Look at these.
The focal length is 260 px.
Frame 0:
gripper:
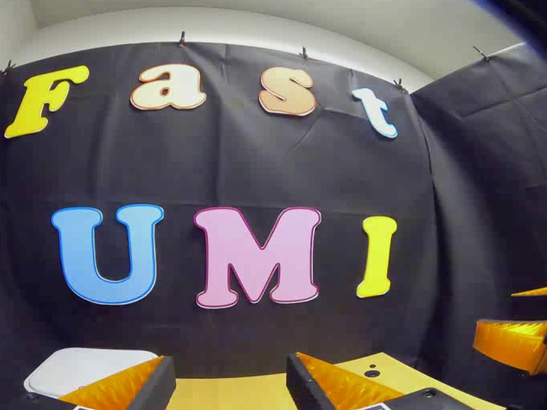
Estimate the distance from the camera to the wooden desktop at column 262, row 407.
502 millimeters.
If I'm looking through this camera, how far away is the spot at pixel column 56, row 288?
516 millimeters.
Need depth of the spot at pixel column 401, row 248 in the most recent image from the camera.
835 millimeters.
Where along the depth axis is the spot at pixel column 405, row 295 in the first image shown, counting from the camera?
817 millimeters.
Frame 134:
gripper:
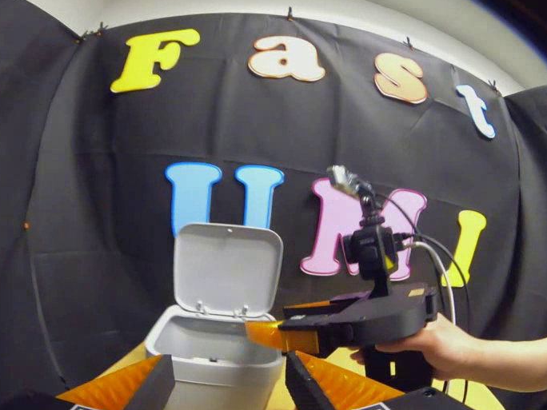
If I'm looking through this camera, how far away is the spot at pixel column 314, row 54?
715 millimeters.
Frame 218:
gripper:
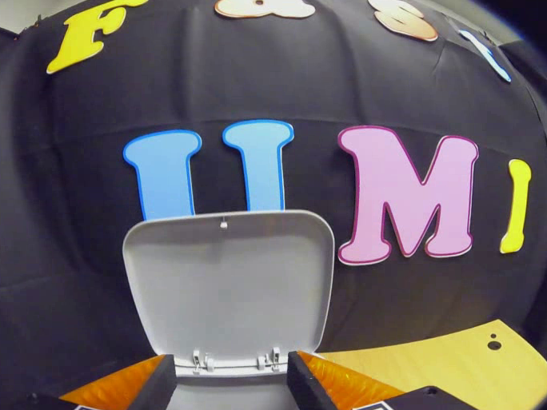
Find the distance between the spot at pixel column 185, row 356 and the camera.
238 millimeters.
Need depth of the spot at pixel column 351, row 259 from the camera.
510 millimeters.
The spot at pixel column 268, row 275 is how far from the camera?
230 millimeters.
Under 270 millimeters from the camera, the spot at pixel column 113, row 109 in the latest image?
Nope.
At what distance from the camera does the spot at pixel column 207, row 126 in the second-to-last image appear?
723 millimeters.
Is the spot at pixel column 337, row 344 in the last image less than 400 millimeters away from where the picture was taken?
Nope.
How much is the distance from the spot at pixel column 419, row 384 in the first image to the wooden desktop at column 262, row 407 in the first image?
509 millimeters.
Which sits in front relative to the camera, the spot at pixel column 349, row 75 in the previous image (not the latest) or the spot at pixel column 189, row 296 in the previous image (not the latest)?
The spot at pixel column 189, row 296 in the previous image (not the latest).
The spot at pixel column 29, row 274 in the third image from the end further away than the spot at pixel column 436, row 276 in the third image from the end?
Nope.
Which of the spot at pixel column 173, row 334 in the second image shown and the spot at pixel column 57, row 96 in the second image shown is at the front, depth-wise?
The spot at pixel column 173, row 334 in the second image shown.
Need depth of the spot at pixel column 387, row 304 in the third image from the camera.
544 millimeters.
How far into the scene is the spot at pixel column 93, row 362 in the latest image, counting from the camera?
481 millimeters.
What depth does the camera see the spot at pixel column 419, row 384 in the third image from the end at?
518 millimeters.
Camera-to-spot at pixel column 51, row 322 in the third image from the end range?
488 millimeters.
